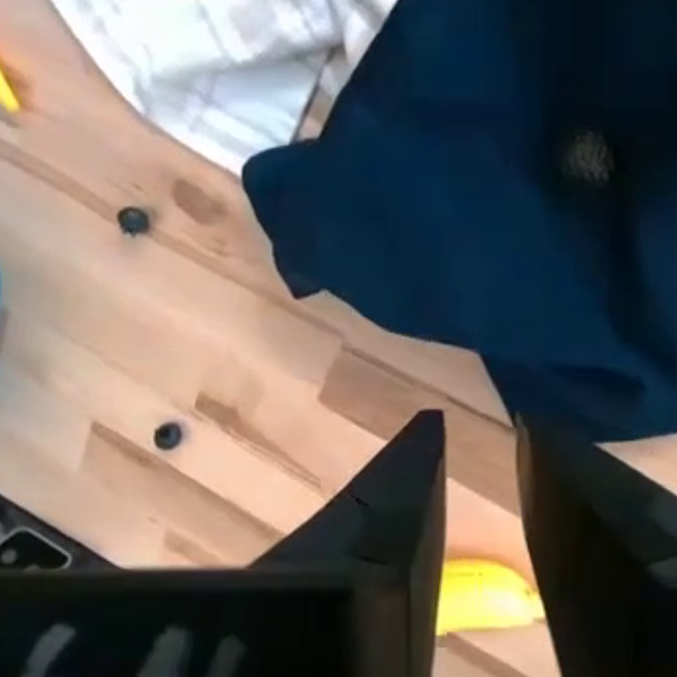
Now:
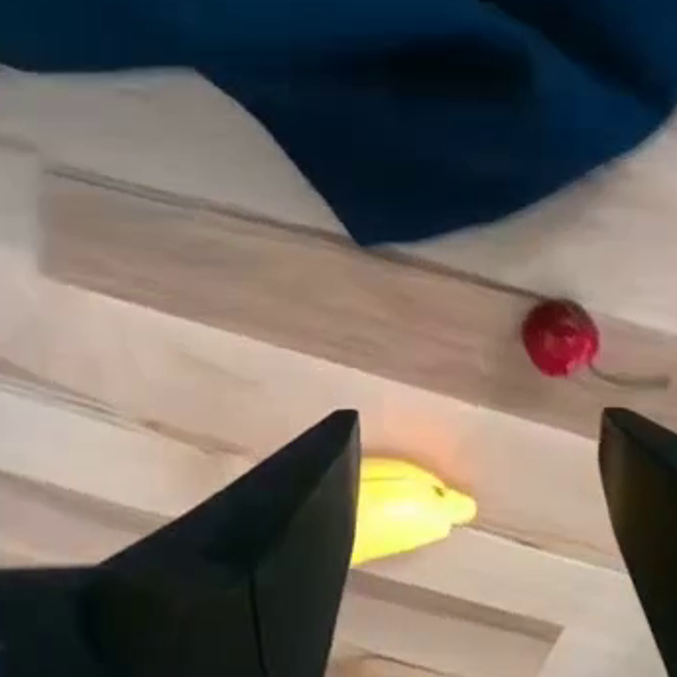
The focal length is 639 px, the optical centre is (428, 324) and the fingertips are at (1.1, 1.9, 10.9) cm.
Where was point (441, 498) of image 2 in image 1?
[528, 598]
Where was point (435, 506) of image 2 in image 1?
[524, 603]
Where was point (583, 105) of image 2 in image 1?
[671, 402]
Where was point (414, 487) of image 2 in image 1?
[512, 585]
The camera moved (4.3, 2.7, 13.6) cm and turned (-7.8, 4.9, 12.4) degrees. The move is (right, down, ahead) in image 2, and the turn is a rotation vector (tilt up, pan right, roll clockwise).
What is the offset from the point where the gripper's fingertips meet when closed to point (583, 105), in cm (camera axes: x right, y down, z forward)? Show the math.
In image 1: (671, 402)
Lens distortion: small
Corrected for the turn = (671, 402) rotated by (7.8, -4.9, -12.4) degrees = (612, 268)
Parallax in y = 268 - 105 = 163 px
Pixels from centre = 268 - 324 = -56 px
Depth = (focal length · move down - pixels from centre · move ahead) / parallax = (639 · 2.7 - (-56) · 13.6) / 163 = (1725.3 - (-761.6)) / 163 = 2486.9 / 163 = 15.3 cm
Right of the camera = (x - centre x) · depth / focal length = (583 - 428) · 15.3 / 639 = 3.7 cm
Down from the camera = (y - centre y) · depth / focal length = (105 - 324) · 15.3 / 639 = -5.2 cm
From the fingertips = (right, down, depth) - fingertips = (3.7, -5.2, 15.3) - (1.1, 1.9, 10.9) = (2.6, -7.1, 4.4) cm
Would the fingertips close on that exact spot? no
